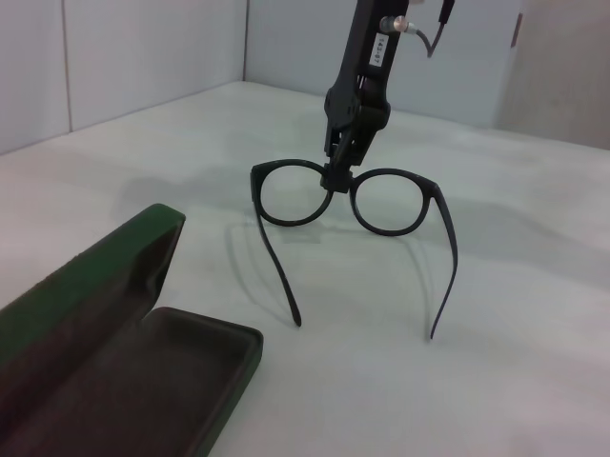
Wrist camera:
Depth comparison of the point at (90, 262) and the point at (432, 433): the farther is the point at (432, 433).
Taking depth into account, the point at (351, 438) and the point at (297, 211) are 10 inches apart.
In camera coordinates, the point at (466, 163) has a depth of 26 inches.
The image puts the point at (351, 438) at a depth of 11 inches.
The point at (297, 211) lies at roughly 19 inches from the camera.
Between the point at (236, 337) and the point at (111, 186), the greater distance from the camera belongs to the point at (111, 186).
